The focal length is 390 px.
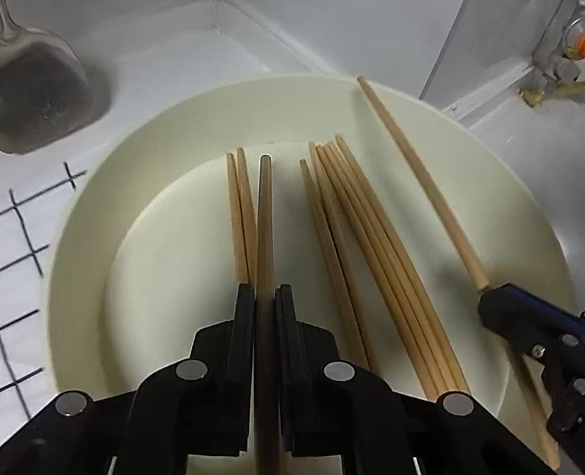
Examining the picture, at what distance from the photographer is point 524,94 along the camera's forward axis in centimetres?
42.4

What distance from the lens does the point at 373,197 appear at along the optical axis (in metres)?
0.263

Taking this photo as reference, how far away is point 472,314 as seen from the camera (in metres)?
0.237

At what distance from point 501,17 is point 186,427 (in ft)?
1.100

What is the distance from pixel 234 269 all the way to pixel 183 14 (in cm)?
29.6

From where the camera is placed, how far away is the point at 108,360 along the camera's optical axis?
0.184 m

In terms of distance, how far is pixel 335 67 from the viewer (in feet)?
1.010

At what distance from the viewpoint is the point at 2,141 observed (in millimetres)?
238

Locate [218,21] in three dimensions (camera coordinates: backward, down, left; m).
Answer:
(-0.380, -0.242, 0.081)

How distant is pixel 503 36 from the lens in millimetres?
282

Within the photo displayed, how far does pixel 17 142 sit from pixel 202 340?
27.0 cm

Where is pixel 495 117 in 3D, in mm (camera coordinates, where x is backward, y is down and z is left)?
(-392, -133, -241)

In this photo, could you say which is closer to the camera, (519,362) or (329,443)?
(329,443)

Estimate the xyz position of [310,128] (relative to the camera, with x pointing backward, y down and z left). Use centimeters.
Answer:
(-27.2, -7.9, -1.4)

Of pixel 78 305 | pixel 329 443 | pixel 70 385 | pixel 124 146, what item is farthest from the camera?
pixel 124 146

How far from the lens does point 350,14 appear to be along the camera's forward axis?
0.263 m

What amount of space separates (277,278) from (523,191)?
6.79 inches

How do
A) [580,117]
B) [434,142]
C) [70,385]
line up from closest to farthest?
[70,385] < [434,142] < [580,117]

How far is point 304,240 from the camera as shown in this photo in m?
0.243

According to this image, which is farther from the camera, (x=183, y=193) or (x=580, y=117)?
(x=580, y=117)

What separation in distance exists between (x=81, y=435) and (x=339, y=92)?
248 millimetres

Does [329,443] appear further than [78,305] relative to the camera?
No

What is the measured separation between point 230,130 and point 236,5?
0.665 feet
